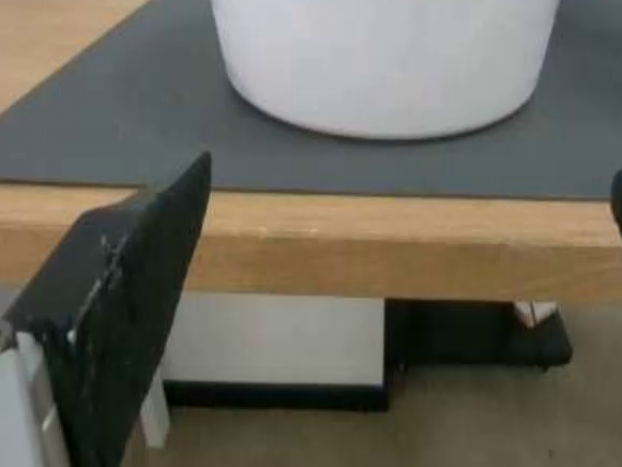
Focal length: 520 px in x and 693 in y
As seen in the photo, which lies farther from the camera: the point at (254,266) or the point at (77,274)?
a) the point at (254,266)
b) the point at (77,274)

a)

Estimate how far from the lens the point at (132,465) is.
a) 57 cm
b) 111 cm

b)

Which one's nearer, the point at (255,461) or the point at (262,191)?
a) the point at (262,191)
b) the point at (255,461)

a)

What is the depth value of the point at (428,254)?
a) 11 cm
b) 22 cm

b)

